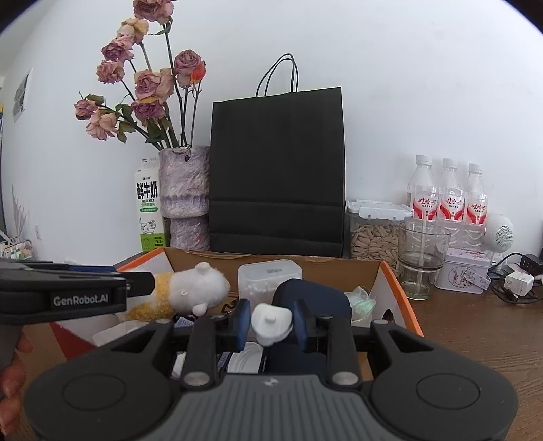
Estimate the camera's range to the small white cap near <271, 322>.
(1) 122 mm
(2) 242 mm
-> (1) 122 mm
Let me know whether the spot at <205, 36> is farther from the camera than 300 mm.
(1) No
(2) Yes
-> (2) Yes
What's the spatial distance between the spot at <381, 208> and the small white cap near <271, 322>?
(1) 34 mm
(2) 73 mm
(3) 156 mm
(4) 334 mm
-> (4) 334 mm
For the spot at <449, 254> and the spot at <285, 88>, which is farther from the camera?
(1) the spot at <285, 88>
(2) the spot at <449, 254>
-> (1) the spot at <285, 88>
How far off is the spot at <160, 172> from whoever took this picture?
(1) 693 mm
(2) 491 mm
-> (2) 491 mm
